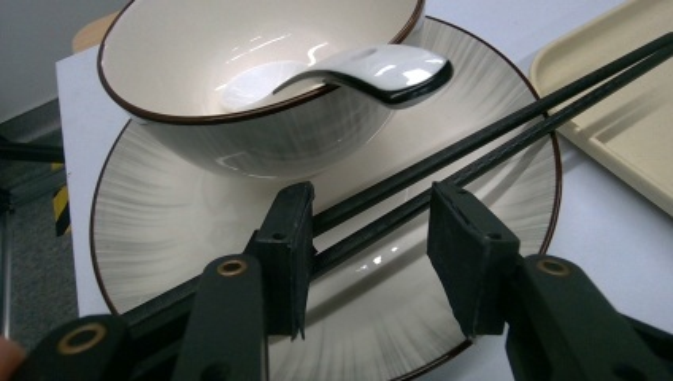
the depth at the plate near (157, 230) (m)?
It's roughly 0.147 meters from the lens.

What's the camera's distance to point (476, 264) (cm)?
6.9 centimeters.

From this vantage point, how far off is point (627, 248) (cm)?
It's 12.6 centimeters away.

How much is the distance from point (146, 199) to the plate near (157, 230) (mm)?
About 17 millimeters, straight-line.

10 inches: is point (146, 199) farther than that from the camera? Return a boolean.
False

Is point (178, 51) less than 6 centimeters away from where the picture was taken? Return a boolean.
False

